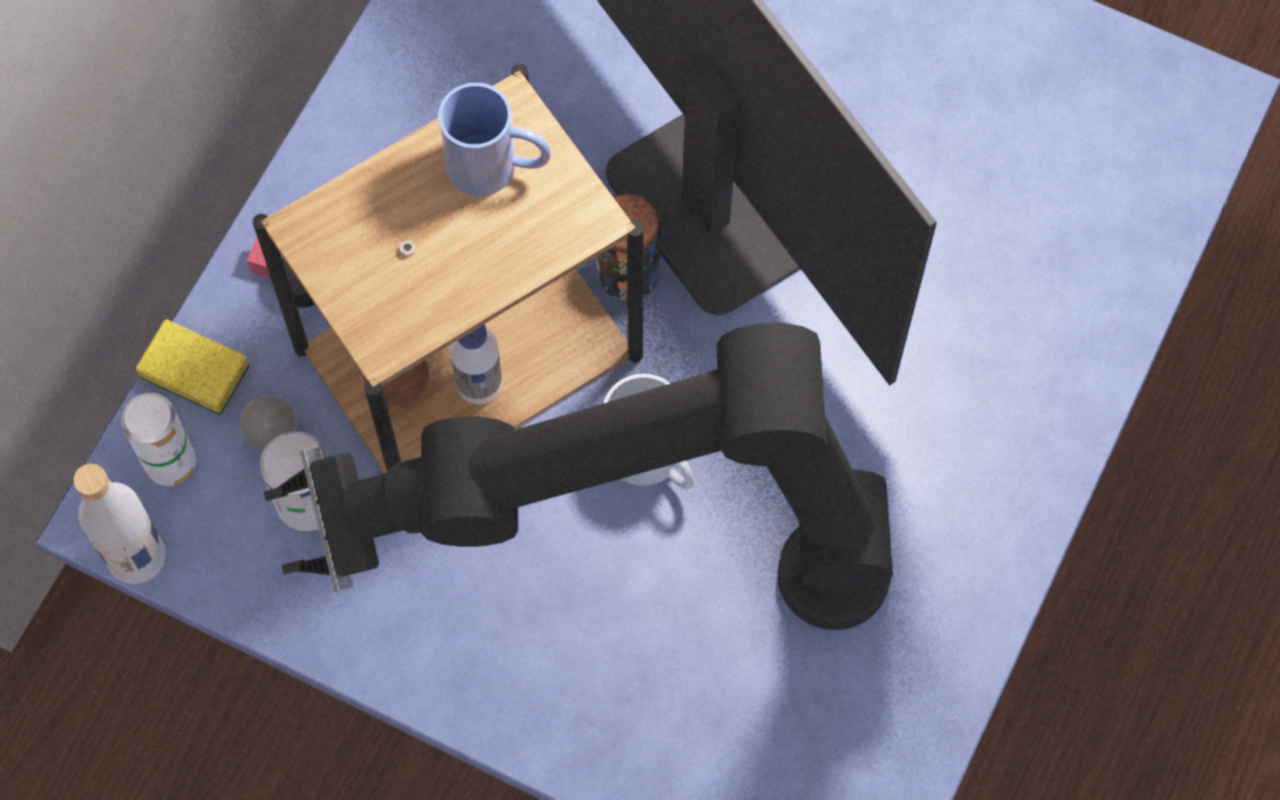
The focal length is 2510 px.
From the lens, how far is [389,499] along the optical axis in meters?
2.246

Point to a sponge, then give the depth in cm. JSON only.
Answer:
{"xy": [192, 367], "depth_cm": 259.4}

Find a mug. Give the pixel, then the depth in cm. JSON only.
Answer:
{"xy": [483, 140], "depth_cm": 236.7}

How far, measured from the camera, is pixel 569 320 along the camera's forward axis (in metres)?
2.631

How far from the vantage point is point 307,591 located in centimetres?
253.3

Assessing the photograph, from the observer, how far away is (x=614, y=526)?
2559 millimetres

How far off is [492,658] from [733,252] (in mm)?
506

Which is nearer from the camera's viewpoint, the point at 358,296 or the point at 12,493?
the point at 358,296

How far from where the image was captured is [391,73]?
275.0 centimetres

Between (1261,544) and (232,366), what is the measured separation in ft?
4.768

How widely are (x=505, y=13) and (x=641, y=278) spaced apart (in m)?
0.488

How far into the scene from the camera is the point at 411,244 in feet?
7.626

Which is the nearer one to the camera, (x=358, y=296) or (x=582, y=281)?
(x=358, y=296)

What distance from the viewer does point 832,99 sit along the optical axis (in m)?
2.202

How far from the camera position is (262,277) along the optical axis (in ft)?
8.728

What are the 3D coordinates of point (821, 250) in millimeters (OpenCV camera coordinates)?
(177, -146, 2455)

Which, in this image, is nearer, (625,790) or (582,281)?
(625,790)

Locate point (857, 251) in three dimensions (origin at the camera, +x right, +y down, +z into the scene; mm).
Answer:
(204, -140, 2361)

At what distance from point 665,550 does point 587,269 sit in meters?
0.323
